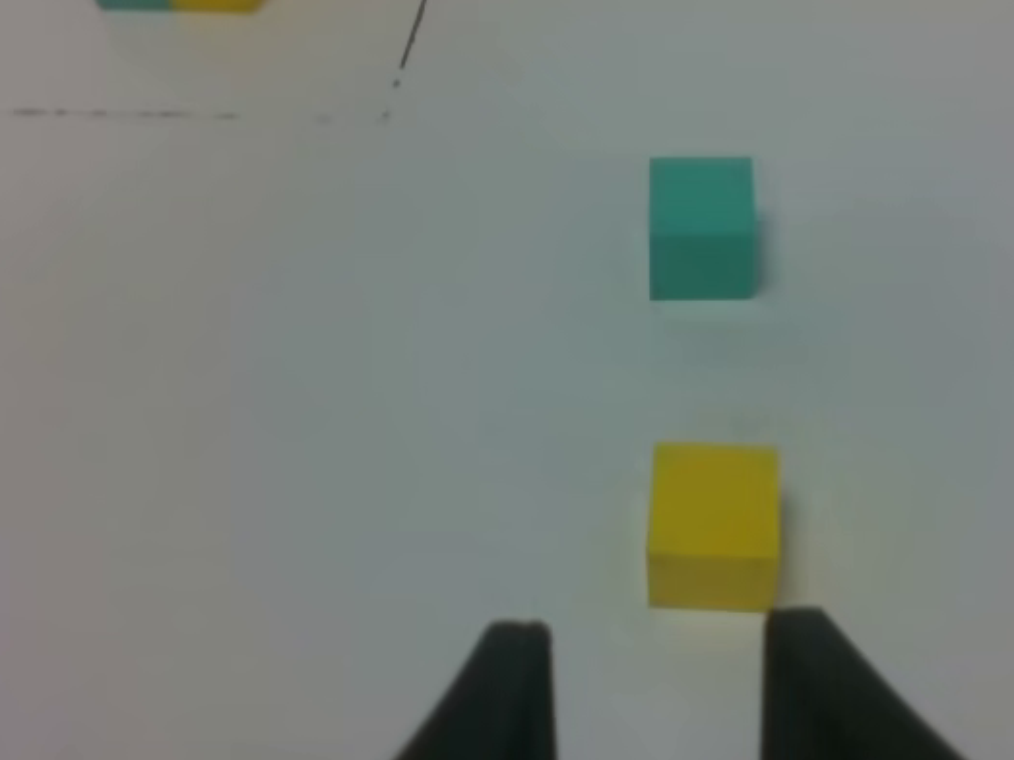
With the gripper camera view in mind, would the yellow cube @ 714,524 be wider than 6 cm? (yes/no)
Answer: no
Which is it in the photo: is the teal cube @ 700,227 up or down from the yellow cube @ 714,524?
Answer: up
To get the yellow cube @ 714,524 to the horizontal middle of the wrist-camera image, which way does it need to be moved sideways?
Answer: left
